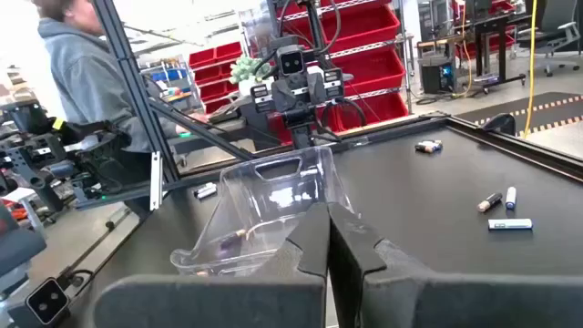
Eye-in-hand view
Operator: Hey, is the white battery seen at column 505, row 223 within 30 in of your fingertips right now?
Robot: Yes
